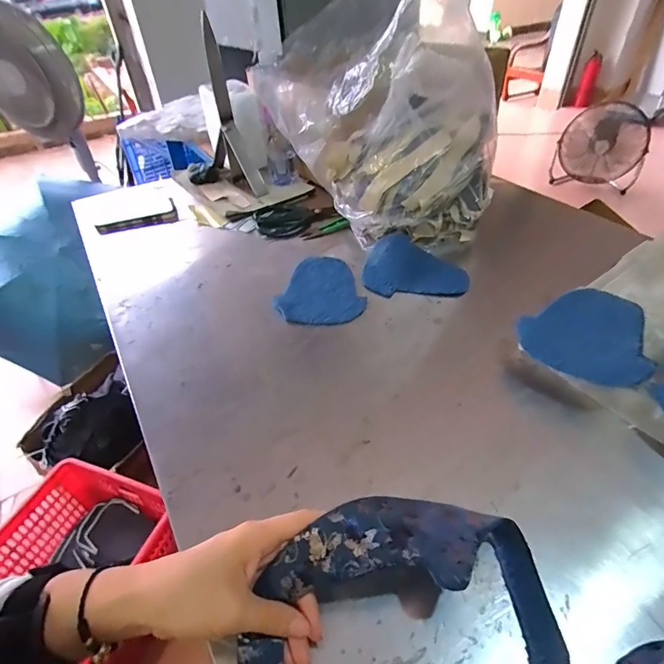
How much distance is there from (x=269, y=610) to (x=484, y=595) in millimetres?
160

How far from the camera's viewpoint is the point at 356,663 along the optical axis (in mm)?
281

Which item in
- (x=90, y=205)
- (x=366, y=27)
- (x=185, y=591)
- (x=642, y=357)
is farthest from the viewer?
(x=90, y=205)

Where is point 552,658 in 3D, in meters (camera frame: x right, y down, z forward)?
(0.145, 0.214, 0.268)

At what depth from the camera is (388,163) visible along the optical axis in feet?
2.07

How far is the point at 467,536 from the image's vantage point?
0.984ft

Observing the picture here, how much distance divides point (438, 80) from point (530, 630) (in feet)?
2.17

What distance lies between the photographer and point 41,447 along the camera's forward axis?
1.23 m

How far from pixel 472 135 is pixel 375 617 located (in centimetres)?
66.3

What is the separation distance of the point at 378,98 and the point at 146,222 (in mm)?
496

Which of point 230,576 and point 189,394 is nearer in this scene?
point 230,576

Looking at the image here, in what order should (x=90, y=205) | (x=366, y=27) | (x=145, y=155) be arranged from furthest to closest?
(x=145, y=155), (x=90, y=205), (x=366, y=27)

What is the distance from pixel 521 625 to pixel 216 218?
2.483 feet

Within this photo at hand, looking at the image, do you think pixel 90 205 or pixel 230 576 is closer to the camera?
pixel 230 576

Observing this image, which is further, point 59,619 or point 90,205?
point 90,205

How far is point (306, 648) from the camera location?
278 millimetres

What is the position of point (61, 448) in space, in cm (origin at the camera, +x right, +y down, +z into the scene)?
(-79.3, 34.1, 119.4)

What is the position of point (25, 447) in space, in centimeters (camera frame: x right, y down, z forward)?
(-93.7, 35.3, 124.9)

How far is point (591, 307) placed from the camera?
0.49 metres

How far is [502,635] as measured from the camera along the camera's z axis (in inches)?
11.33

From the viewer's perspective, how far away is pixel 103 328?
1627 mm

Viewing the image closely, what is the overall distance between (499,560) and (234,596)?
202 millimetres

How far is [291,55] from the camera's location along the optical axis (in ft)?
2.30
